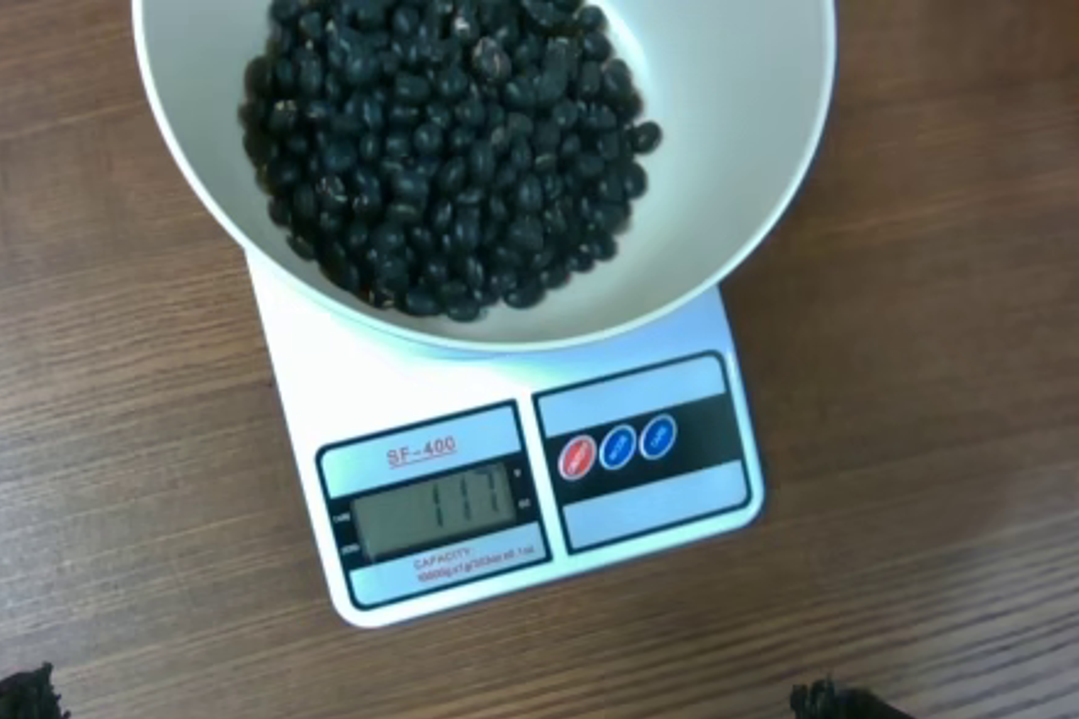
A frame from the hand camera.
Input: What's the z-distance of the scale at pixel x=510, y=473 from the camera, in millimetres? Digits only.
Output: 263
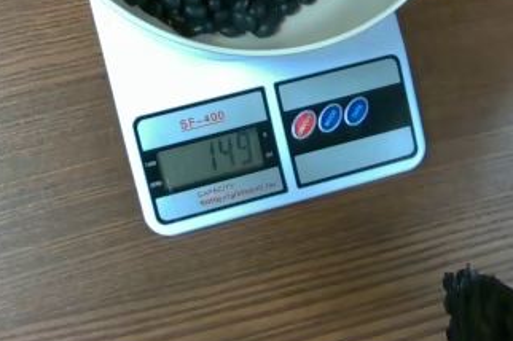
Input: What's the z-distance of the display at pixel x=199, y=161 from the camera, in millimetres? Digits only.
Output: 260
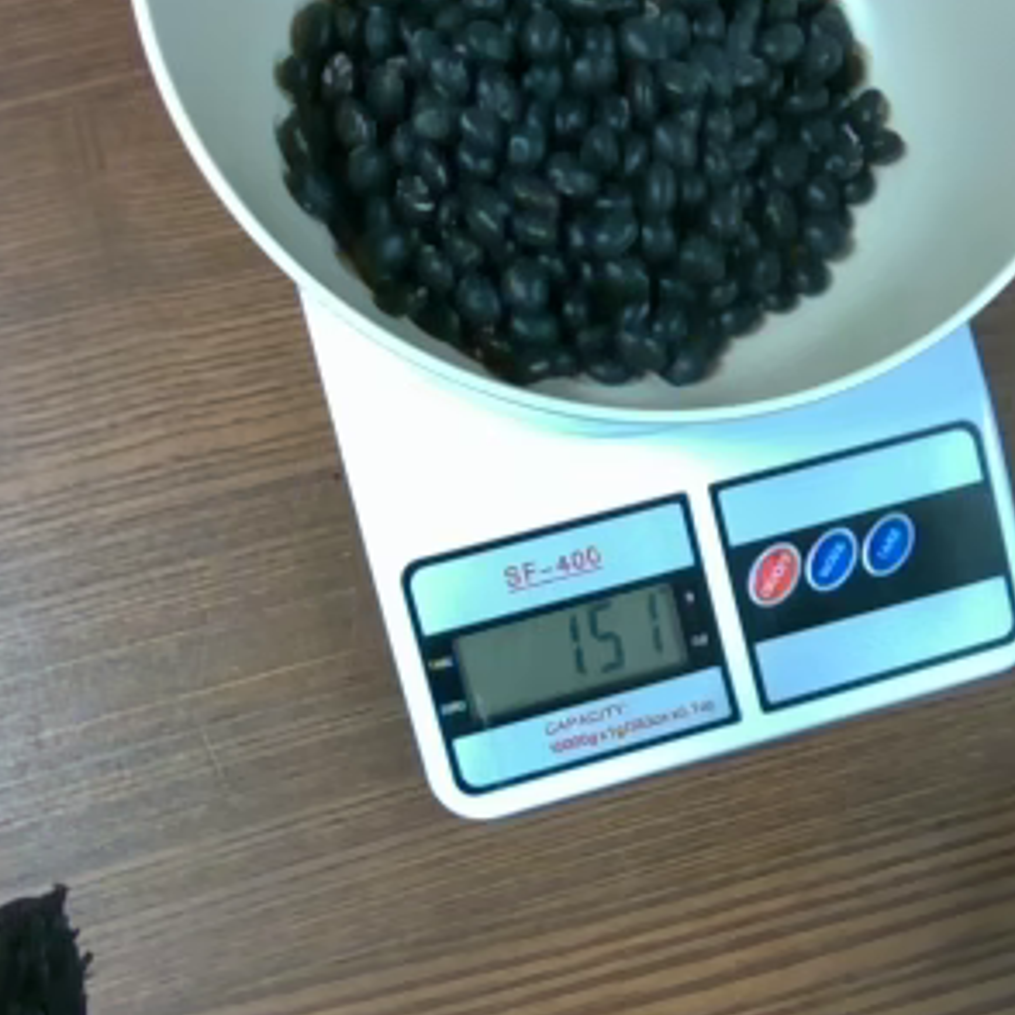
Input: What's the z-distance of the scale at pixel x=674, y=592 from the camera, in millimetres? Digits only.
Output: 262
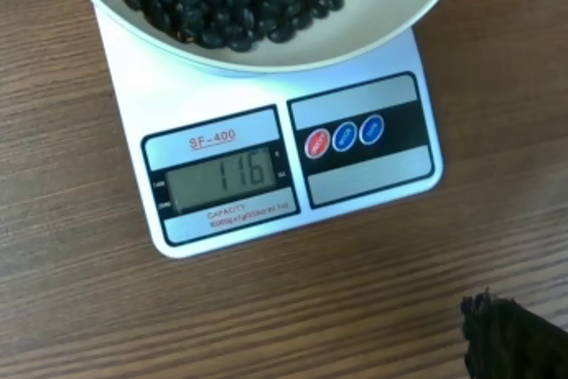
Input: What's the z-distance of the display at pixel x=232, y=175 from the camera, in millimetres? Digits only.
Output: 261
